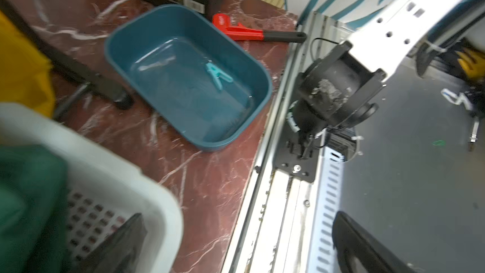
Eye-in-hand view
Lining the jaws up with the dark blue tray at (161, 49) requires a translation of 0.148 m left and 0.028 m up.
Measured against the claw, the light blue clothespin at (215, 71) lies left.
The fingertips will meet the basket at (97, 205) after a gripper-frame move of 0.182 m left, 0.120 m down and 0.105 m forward.
